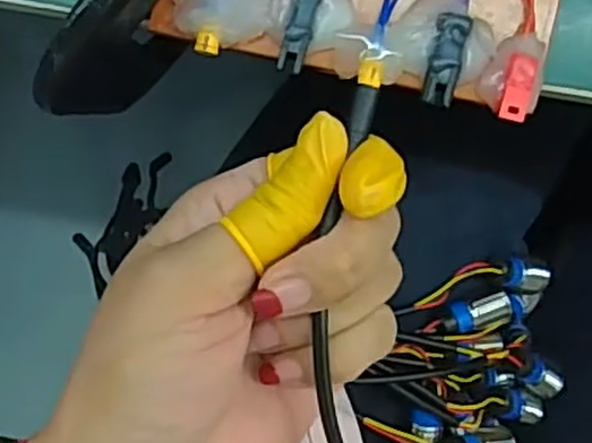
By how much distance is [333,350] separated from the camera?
229 millimetres

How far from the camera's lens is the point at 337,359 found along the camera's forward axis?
9.03 inches

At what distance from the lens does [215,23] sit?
0.23m

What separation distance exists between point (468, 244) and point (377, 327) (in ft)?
0.51

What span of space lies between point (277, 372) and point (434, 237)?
0.15m

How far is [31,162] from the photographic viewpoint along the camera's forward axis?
1.03m

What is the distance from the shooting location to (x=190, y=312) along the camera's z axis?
0.21m

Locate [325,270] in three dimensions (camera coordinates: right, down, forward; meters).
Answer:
(0.008, 0.013, 0.214)

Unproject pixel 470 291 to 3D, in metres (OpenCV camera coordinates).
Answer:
(0.085, 0.034, 0.386)

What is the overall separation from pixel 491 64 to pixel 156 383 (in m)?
0.13

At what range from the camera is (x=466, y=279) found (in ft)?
1.27

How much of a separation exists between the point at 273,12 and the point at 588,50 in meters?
0.10

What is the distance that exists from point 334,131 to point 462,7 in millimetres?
54

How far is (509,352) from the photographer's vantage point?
1.321 ft

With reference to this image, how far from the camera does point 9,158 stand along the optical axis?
3.338ft

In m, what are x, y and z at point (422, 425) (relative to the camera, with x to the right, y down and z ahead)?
(0.061, 0.098, 0.381)

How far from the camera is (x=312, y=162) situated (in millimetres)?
223

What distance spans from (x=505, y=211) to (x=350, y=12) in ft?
0.61
